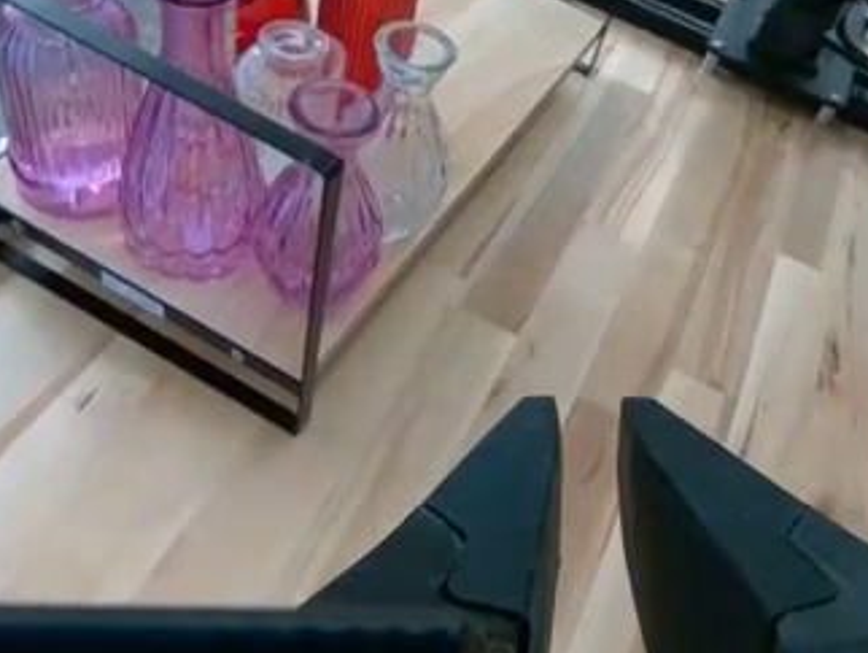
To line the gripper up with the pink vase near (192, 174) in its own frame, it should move 15 cm left and 3 cm down.
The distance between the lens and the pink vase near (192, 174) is 38 cm.
